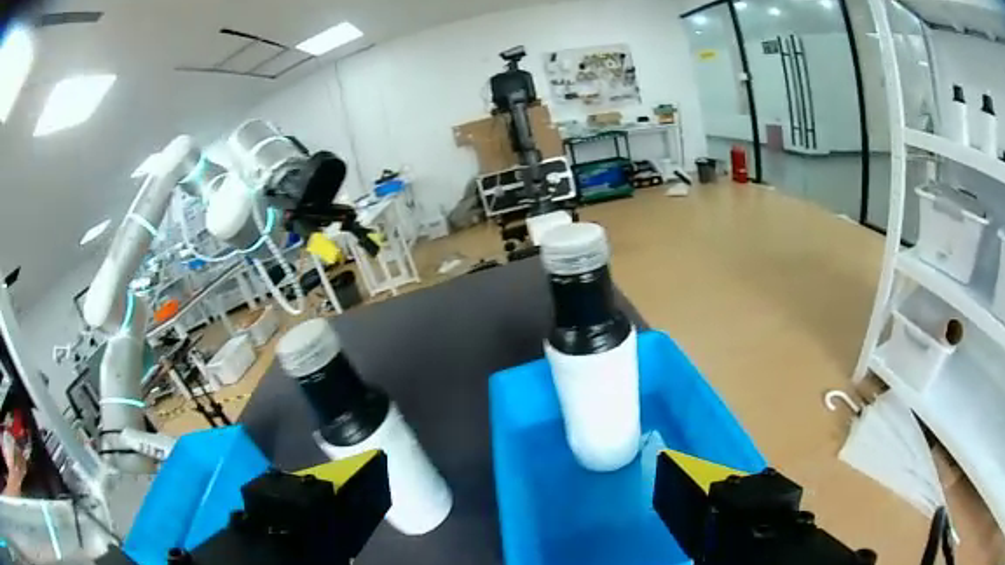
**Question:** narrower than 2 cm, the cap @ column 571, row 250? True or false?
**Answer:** false

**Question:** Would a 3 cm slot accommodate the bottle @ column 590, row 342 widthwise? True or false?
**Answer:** false

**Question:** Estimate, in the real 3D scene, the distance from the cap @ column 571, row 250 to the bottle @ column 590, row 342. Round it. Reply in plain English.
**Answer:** Around 6 cm, point to point.

